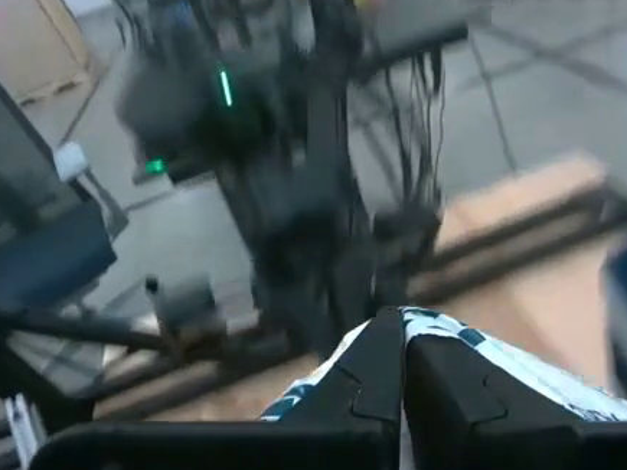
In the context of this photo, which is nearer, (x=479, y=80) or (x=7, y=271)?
(x=7, y=271)

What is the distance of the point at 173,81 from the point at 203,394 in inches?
16.12

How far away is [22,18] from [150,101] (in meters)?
4.896

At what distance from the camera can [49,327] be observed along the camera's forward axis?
46.3 centimetres

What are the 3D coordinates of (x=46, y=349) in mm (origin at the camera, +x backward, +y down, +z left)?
(-513, 121, 280)

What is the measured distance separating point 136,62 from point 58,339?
309 mm

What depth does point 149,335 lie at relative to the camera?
50.3 cm

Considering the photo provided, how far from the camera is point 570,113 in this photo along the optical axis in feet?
7.506

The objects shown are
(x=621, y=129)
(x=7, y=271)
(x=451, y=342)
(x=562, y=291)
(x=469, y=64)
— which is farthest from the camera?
(x=469, y=64)

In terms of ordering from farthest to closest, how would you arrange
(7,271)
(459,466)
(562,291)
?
(7,271) → (562,291) → (459,466)

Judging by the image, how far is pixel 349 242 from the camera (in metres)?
0.287

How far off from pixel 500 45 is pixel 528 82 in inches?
25.52

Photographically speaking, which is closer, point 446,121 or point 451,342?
point 451,342

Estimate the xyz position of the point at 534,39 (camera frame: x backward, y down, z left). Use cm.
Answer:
(-306.2, -132.8, -149.7)

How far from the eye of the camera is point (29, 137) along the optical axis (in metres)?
1.620

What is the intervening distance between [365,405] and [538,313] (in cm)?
51.1

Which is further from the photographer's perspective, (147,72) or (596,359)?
(596,359)

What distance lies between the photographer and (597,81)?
2.434 metres

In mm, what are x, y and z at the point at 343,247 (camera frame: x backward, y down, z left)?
(-284, 7, -19)

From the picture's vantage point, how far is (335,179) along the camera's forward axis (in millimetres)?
258

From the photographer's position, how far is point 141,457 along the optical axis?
0.120 ft

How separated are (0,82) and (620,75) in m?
2.817

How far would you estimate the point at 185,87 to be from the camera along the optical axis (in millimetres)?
259
